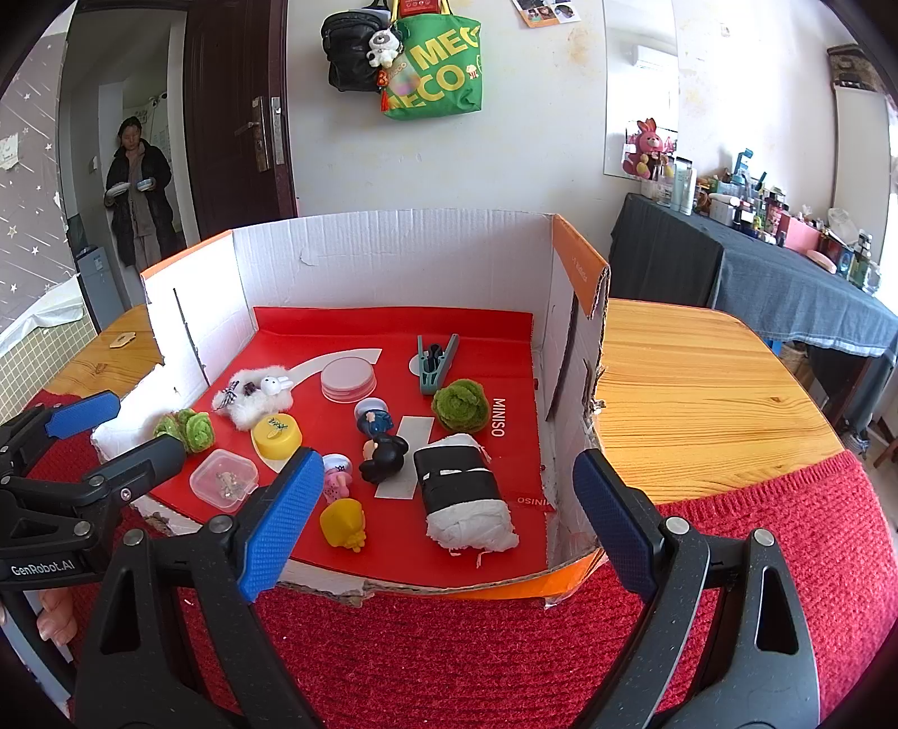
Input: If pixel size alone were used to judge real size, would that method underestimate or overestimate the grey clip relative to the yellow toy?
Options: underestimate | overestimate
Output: underestimate
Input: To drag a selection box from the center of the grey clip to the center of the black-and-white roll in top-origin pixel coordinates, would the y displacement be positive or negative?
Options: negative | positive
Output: positive
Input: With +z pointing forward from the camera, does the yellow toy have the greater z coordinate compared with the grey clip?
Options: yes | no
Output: no
